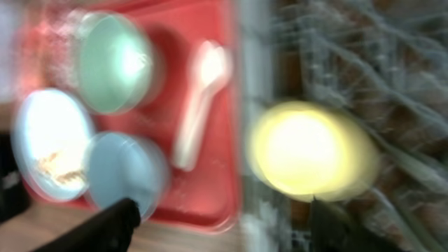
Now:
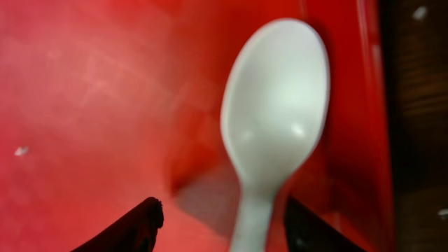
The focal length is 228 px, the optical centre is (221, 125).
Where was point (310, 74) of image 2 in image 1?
[218, 54]
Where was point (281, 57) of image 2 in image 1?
[212, 49]
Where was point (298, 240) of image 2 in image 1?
on the gripper
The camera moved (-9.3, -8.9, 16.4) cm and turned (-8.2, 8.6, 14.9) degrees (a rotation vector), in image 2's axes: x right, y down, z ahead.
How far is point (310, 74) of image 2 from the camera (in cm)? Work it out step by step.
In image 1: (218, 54)
Lens distortion: small
Corrected for the turn = (218, 54) rotated by (8.2, -8.6, -14.9) degrees = (158, 23)
Shift in x = 158 − 310 = -152 px
Pixels from centre = 158 − 221 = -63 px
Depth = (focal length × move right − pixels from centre × move ahead) / shift = (228 × (-9.3) − (-63) × 16.4) / (-152) = (-2120.4 − (-1033.2)) / (-152) = -1087.2 / (-152) = 7.2 cm
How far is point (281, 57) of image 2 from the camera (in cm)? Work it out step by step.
In image 1: (212, 49)
Lens distortion: small
Corrected for the turn = (212, 49) rotated by (8.2, -8.6, -14.9) degrees = (150, 19)
Shift in x = 150 − 281 = -131 px
Pixels from centre = 150 − 221 = -71 px
Depth = (focal length × move right − pixels from centre × move ahead) / shift = (228 × (-9.3) − (-71) × 16.4) / (-131) = (-2120.4 − (-1164.4)) / (-131) = -956 / (-131) = 7.3 cm
